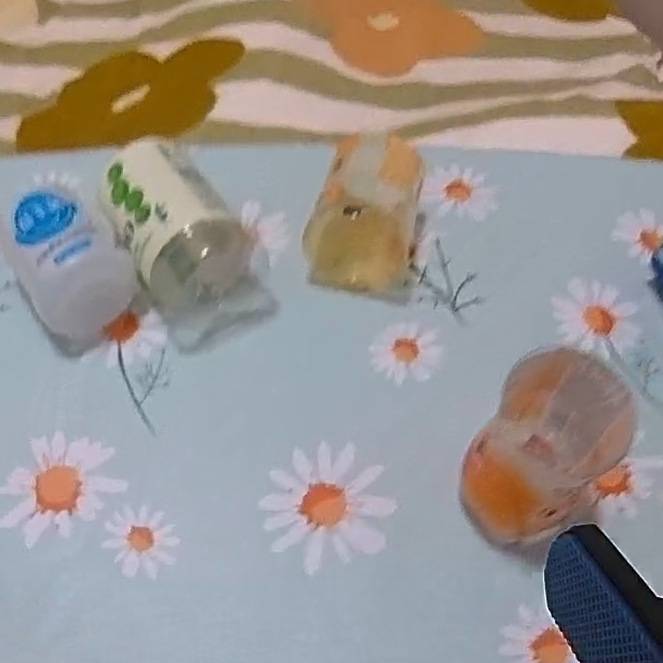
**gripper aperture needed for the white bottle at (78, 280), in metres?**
approximately 0.056 m

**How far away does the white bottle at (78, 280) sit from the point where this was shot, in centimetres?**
approximately 34.0 cm

